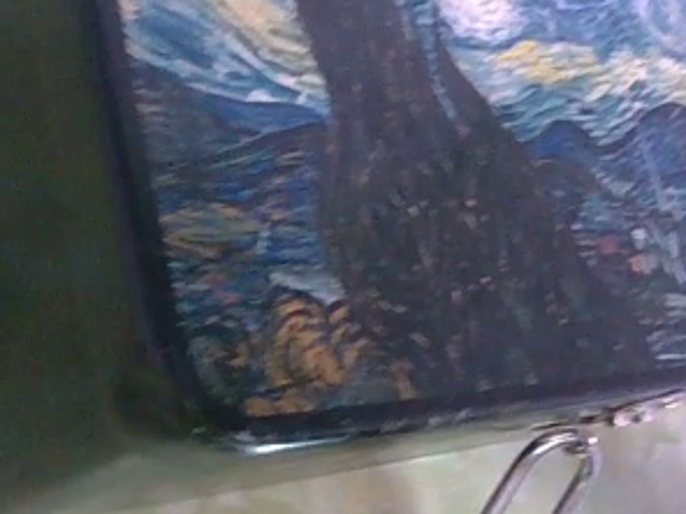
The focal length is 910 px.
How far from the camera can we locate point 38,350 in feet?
0.44

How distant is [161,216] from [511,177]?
0.08 m

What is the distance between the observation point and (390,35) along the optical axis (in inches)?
6.53

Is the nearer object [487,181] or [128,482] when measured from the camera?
[128,482]

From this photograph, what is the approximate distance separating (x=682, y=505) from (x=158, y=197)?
27.3 cm

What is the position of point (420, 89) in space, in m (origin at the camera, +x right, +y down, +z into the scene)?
(0.014, -0.030, 0.167)

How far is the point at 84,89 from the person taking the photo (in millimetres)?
123

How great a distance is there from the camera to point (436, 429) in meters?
0.14

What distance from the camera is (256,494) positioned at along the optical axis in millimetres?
213

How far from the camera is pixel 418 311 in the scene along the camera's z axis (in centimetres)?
14.5

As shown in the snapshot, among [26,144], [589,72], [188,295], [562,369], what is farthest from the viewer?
[589,72]

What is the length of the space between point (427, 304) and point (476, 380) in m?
0.01

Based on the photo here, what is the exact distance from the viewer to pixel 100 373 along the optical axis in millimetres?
118

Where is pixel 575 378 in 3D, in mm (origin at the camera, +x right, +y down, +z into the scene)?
(43, 22, 165)

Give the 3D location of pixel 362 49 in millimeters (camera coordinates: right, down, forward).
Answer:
(3, -36, 160)

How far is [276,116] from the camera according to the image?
0.459 ft

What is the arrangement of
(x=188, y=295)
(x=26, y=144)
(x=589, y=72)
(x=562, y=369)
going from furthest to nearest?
(x=589, y=72) > (x=562, y=369) > (x=26, y=144) > (x=188, y=295)

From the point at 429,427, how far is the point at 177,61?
65mm

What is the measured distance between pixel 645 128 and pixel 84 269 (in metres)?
0.15

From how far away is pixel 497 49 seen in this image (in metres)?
0.19

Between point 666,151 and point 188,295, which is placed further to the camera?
point 666,151

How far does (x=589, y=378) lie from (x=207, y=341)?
83 mm

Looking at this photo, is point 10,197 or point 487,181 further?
point 487,181
